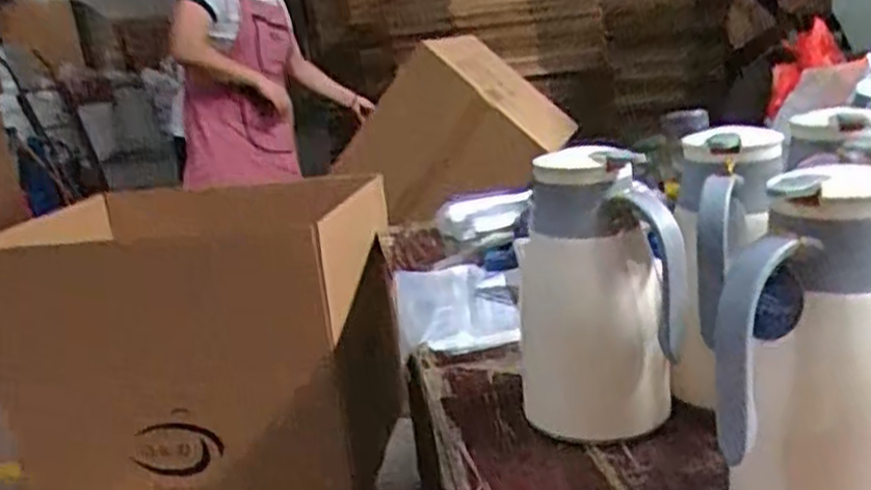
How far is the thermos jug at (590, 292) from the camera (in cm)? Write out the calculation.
Edge pixels: (594, 144), (607, 442)
Physical span ~ 27.1 cm
Apparent span = sqrt((607 - 594)**2 + (442 - 144)**2) = 298 px
Focal length ~ 810 px
Depth = focal length * physical span / apparent span = 810 * 27.1 / 298 = 73.7 cm
